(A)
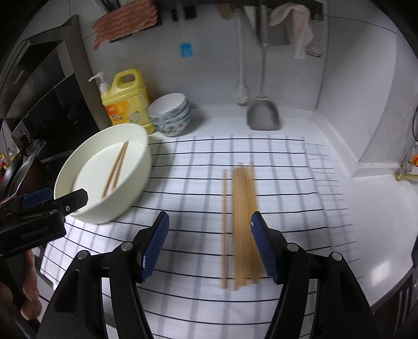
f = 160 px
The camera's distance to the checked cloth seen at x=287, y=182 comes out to 12 inches.
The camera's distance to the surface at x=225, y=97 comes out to 18 inches.
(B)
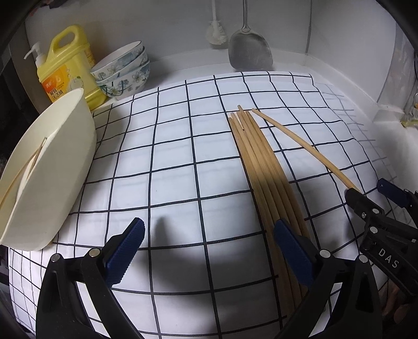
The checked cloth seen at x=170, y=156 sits 7 inches from the camera.
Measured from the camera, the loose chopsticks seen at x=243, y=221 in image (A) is 11 inches away.
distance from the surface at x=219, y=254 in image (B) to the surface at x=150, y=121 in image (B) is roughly 7 inches
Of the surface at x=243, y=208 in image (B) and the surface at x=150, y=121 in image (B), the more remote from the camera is the surface at x=150, y=121 in image (B).
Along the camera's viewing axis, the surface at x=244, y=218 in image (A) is 11 inches out.
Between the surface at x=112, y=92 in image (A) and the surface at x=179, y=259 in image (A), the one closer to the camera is the surface at x=179, y=259 in image (A).
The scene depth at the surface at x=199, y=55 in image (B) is 12 inches.
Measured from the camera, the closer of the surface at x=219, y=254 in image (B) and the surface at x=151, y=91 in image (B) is the surface at x=219, y=254 in image (B).
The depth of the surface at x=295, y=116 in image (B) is 7 inches.
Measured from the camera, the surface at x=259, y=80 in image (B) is 9 inches away.
